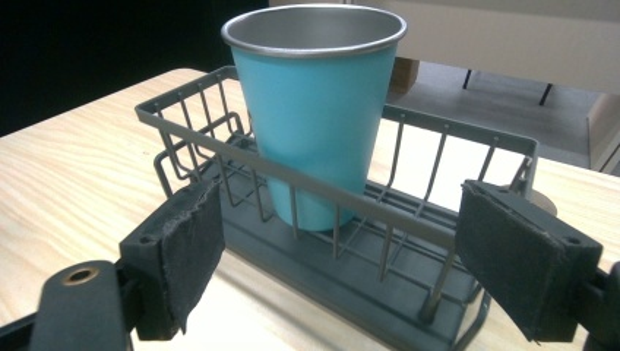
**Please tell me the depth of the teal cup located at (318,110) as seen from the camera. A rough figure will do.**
Somewhere near 14 centimeters.

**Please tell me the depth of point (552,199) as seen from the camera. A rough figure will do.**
Somewhere near 28 centimeters.

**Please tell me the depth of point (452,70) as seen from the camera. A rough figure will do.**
Somewhere near 218 centimeters.

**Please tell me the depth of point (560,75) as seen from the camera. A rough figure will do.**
Somewhere near 125 centimeters.

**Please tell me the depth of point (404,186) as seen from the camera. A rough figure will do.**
Somewhere near 30 centimeters.

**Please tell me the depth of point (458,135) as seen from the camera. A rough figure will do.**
Somewhere near 19 centimeters.

